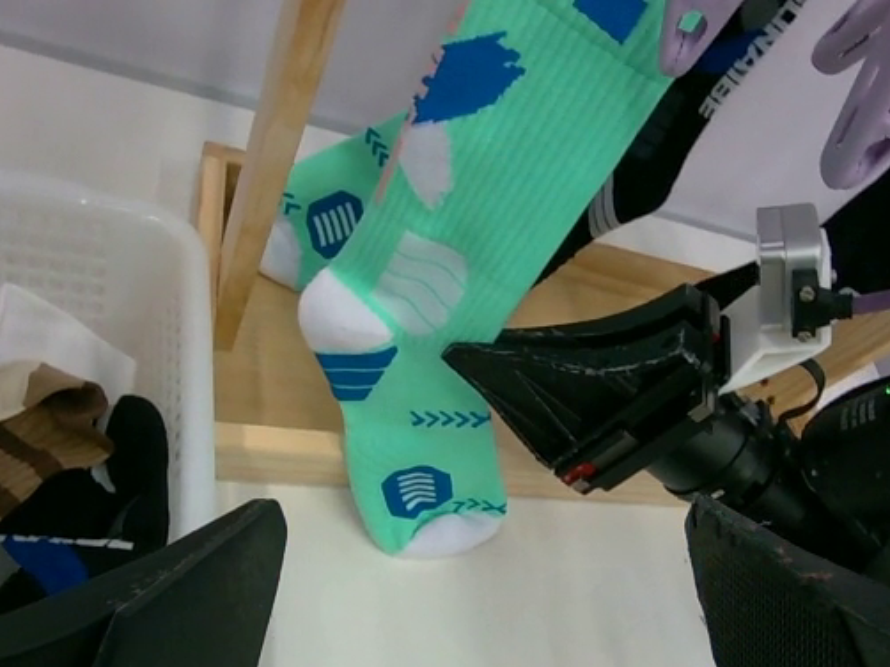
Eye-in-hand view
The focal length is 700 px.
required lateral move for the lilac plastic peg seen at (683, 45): right
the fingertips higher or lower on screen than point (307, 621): higher
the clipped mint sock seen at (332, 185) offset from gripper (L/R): left: 0.11 m
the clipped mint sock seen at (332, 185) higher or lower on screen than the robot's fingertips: higher
